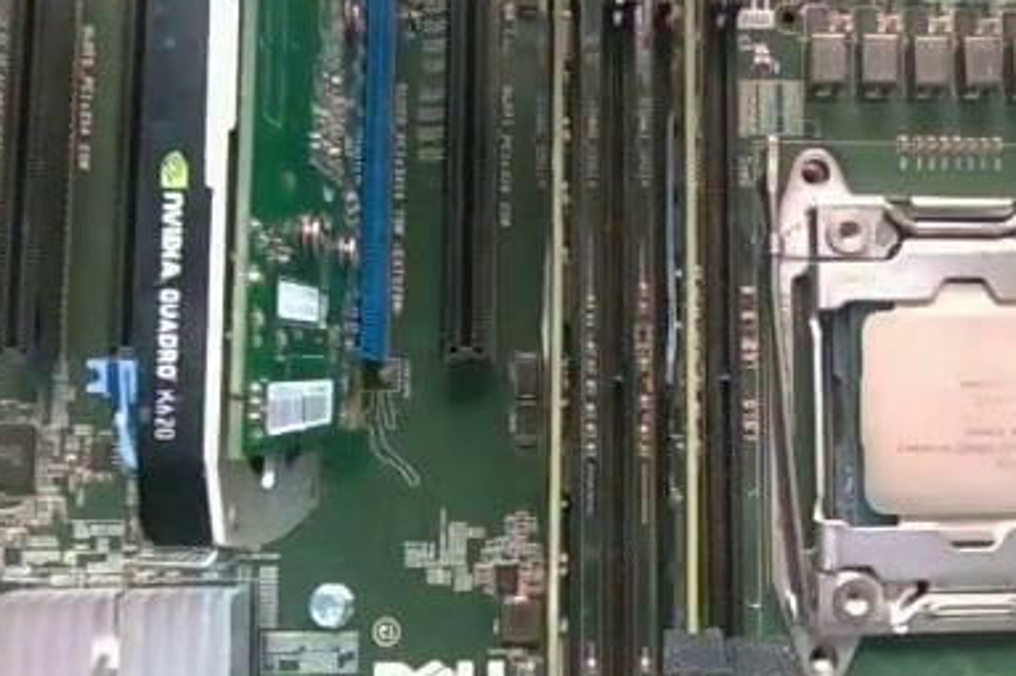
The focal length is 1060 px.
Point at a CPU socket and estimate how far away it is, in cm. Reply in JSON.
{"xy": [961, 462], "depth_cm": 20.0}
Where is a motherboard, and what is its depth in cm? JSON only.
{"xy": [478, 237], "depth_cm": 19.9}
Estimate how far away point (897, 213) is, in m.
0.206
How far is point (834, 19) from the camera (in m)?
0.213
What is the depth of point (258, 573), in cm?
19.7
